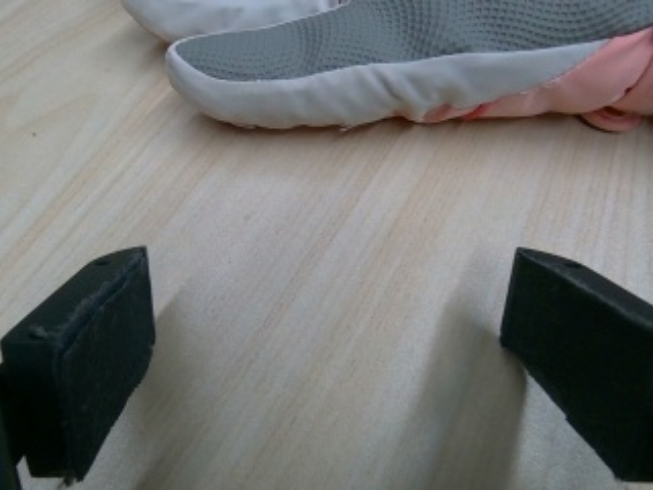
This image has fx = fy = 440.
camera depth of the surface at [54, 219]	11.3 cm
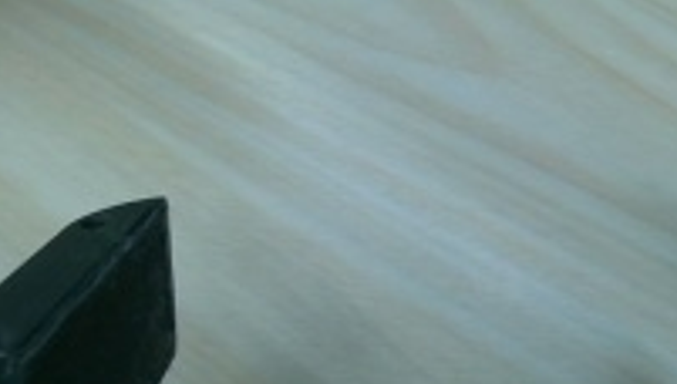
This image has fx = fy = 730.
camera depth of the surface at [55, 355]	6.7 cm
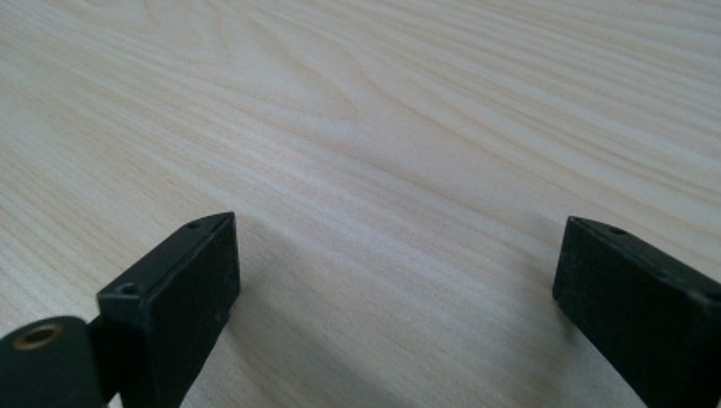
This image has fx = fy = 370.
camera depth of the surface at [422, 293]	10.1 cm
